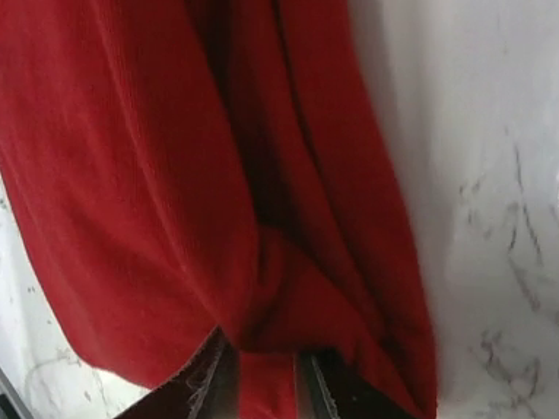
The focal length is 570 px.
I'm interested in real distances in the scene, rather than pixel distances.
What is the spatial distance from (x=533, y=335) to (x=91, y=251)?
134 mm

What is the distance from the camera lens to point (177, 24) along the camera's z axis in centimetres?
13.0

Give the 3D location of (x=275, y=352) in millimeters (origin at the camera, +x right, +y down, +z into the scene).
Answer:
(-1, 33, 131)

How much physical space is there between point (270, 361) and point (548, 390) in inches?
2.45

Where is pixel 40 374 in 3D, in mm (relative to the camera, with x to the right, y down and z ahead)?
(-195, 134, 452)

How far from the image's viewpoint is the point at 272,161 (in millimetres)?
136

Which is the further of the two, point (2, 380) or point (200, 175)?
point (2, 380)

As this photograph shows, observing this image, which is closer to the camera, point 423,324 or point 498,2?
point 498,2

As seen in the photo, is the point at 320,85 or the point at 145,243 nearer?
the point at 320,85

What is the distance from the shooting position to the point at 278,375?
5.62 inches

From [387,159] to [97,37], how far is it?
81 millimetres

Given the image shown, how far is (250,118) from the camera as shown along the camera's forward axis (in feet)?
0.450

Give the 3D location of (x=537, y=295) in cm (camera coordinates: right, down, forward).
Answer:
(4.9, 1.6, 10.6)

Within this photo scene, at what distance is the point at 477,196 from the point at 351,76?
0.037 meters

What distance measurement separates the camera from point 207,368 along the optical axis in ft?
0.352

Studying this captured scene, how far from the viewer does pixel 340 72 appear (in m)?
0.126

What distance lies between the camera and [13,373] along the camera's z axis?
0.535 meters

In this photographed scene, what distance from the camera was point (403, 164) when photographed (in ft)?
0.404

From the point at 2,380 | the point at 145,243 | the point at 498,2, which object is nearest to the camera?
the point at 498,2

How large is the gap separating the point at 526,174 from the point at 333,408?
2.11 inches

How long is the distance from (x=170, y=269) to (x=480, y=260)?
0.089m

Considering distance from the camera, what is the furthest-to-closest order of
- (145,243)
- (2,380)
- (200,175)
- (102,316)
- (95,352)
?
(2,380), (95,352), (102,316), (145,243), (200,175)

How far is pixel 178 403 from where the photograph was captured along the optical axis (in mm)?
90
